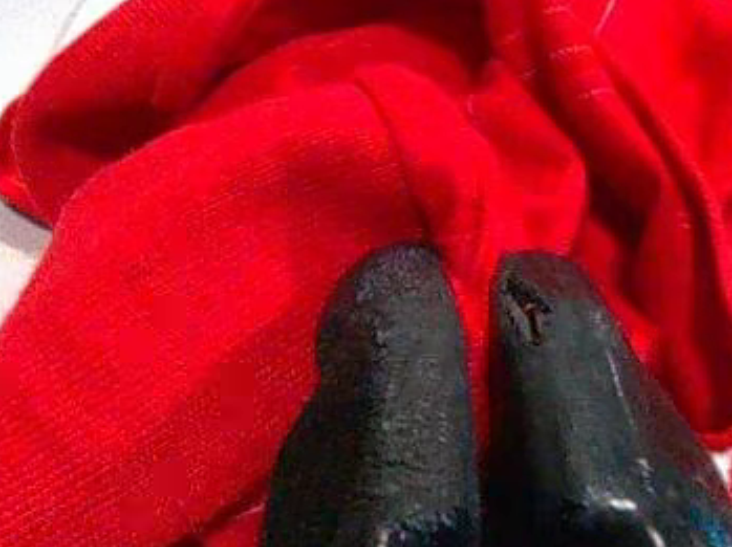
Checking: how far is point x=194, y=472 from my camera right now?
9.7 cm
I'm trying to tell which is farther from the camera, point x=603, y=449 or point x=657, y=147.
point x=657, y=147
Does point x=183, y=506 appear deeper in the image than point x=445, y=369?
yes
How far is point x=254, y=317 from where the picture was taken?
10.4 cm
please estimate depth for point x=59, y=269
11.1 cm
